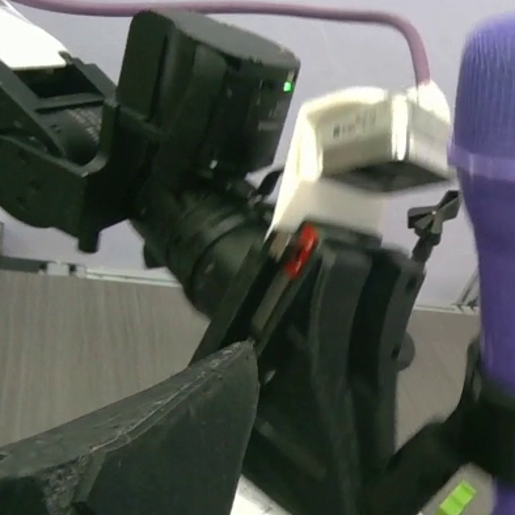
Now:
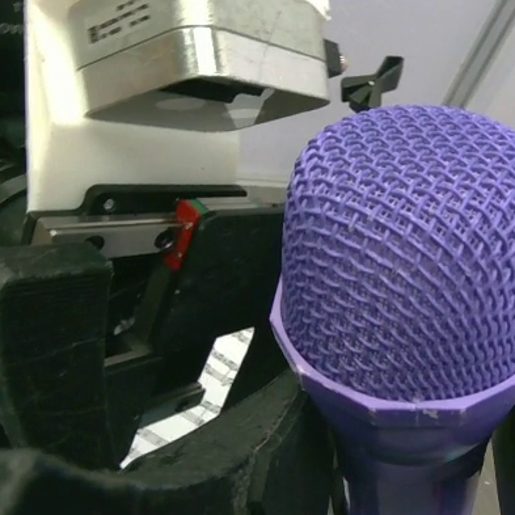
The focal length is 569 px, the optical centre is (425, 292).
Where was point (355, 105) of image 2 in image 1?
[420, 231]
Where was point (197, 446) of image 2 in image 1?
on the gripper
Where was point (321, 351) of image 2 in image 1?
moved
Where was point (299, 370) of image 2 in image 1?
moved
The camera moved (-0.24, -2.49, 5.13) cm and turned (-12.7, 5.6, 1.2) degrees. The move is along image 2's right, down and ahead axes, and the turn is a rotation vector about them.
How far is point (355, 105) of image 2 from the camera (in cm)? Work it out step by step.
In image 1: (420, 231)
Lens distortion: small
Corrected for the turn = (420, 231) rotated by (12.7, -5.6, -1.2) degrees = (360, 98)
Disparity in y = 98 - 105 = -7 px, too small to triangulate
Estimated depth ~ 59.8 cm
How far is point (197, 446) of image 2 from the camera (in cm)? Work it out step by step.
In image 1: it moves with the camera, so can't triangulate
Estimated depth ~ 8.3 cm
